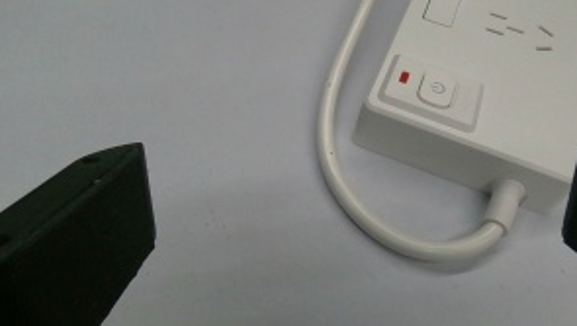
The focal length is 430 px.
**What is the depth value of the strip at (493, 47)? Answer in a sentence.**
The distance between the lens and the strip at (493, 47) is 18.1 cm.

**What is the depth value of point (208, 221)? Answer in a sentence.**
The distance between the lens and point (208, 221) is 15.9 cm.

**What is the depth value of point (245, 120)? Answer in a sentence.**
The distance between the lens and point (245, 120) is 18.6 cm.

